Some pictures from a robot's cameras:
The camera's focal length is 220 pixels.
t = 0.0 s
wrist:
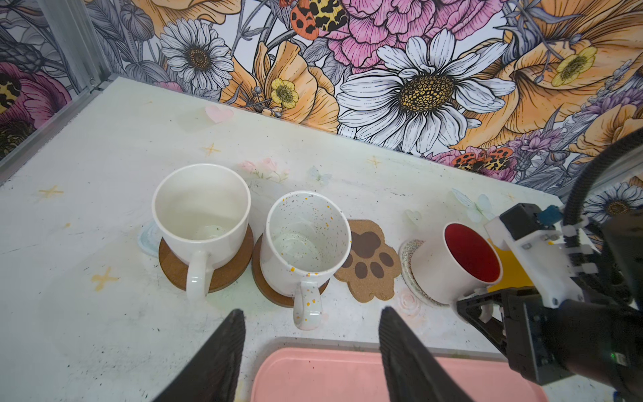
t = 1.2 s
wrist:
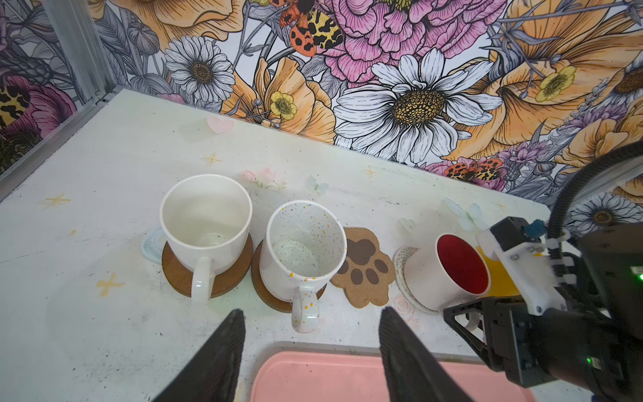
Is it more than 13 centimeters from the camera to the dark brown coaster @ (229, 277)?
Yes
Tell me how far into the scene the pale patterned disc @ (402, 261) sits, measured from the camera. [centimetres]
38.6
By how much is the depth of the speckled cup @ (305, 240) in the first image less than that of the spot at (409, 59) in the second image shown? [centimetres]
10.4
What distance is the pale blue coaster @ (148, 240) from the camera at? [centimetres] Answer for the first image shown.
27.9
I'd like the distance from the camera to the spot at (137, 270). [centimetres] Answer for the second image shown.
27.0
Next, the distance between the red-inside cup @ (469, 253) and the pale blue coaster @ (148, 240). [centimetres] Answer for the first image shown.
43.7
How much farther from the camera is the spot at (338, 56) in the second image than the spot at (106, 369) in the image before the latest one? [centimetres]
21.1
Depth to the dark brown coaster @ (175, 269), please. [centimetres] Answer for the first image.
26.0
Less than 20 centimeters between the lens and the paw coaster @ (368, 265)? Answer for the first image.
No
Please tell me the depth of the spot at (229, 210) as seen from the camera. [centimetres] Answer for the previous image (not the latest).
26.3
